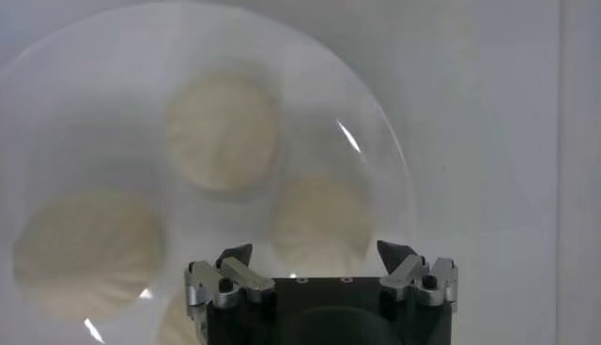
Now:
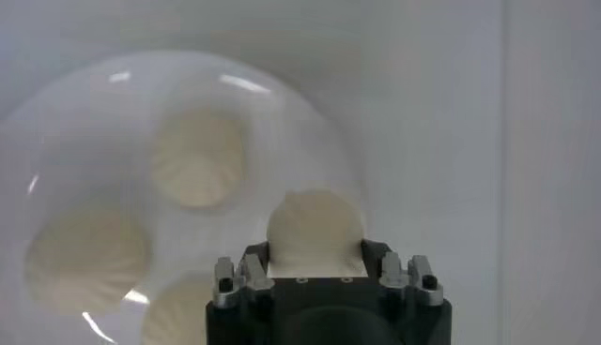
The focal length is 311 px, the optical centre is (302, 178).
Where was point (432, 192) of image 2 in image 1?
[487, 177]
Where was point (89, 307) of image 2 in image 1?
[92, 313]
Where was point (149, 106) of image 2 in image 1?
[162, 68]
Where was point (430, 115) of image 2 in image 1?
[486, 87]
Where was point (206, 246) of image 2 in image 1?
[230, 238]
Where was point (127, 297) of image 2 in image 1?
[137, 299]
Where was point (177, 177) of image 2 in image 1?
[195, 156]
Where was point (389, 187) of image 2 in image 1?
[439, 170]
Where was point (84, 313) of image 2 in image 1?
[85, 321]
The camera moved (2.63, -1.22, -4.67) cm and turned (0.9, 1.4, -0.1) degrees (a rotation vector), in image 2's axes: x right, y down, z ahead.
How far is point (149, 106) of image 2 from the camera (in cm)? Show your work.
Same point in image 1: (162, 68)
Lens distortion: small
Without the rotation = (162, 68) rotated by (-0.9, -1.4, 0.1) degrees = (154, 72)
Parallax in y = 72 - 106 = -34 px
Pixels from centre = 72 - 178 = -106 px
Depth = (focal length * move down - pixels from centre * move ahead) / parallax = (311 * (-1.22) - (-106) * (-4.67)) / (-34) = (-379.42 - 495.02) / (-34) = -874.44 / (-34) = 25.7 cm
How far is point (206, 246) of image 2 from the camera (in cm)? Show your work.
Same point in image 1: (230, 238)
Lens distortion: small
Without the rotation = (230, 238) rotated by (-0.9, -1.4, 0.1) degrees = (222, 243)
Parallax in x = 222 - 206 = 16 px
Pixels from centre = 222 - 302 = -80 px
Depth = (focal length * move right - pixels from centre * move ahead) / parallax = (311 * 2.63 - (-80) * (-4.67)) / 16 = (817.93 - 373.6) / 16 = 444.33 / 16 = 27.8 cm
